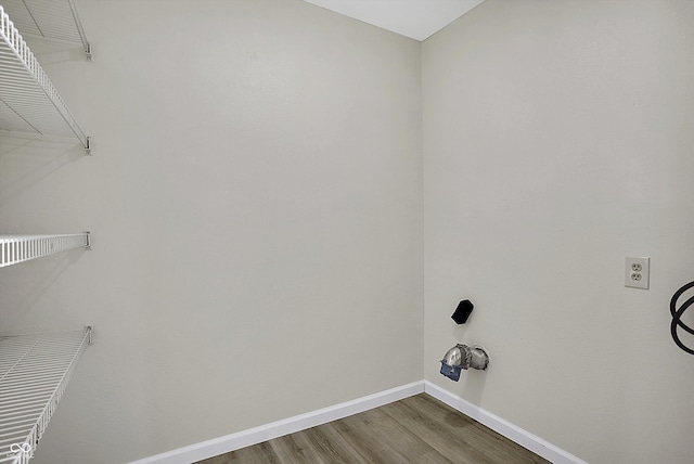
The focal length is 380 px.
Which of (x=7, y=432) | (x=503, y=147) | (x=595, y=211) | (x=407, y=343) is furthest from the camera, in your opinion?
(x=407, y=343)

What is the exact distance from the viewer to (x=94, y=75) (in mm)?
1572

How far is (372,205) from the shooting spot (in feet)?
7.47

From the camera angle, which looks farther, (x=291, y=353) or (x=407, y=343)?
(x=407, y=343)

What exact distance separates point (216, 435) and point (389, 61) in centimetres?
230

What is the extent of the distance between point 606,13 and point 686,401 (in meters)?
1.51

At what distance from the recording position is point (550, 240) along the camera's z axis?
5.74 feet

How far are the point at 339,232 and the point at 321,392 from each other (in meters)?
0.91

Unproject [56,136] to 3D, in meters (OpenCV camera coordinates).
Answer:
(-1.16, -0.38, 1.50)

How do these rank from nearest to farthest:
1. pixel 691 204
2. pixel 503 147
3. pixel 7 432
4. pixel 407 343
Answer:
pixel 7 432
pixel 691 204
pixel 503 147
pixel 407 343

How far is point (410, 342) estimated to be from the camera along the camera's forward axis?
2430 mm

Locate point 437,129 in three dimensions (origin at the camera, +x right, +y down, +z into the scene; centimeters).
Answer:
(57, -64, 235)

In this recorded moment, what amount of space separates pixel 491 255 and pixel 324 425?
1316 millimetres

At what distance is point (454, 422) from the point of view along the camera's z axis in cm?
209

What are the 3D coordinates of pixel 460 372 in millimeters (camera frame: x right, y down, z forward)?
(633, 784, 2100)

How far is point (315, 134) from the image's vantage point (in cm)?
208

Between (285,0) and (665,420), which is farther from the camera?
(285,0)

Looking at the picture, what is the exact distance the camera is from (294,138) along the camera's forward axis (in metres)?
2.02

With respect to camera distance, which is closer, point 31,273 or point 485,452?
point 31,273

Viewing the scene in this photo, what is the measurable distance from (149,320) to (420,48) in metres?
2.24

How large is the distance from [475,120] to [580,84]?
0.56m

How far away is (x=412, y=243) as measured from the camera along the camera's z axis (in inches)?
96.0

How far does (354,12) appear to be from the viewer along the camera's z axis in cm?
214
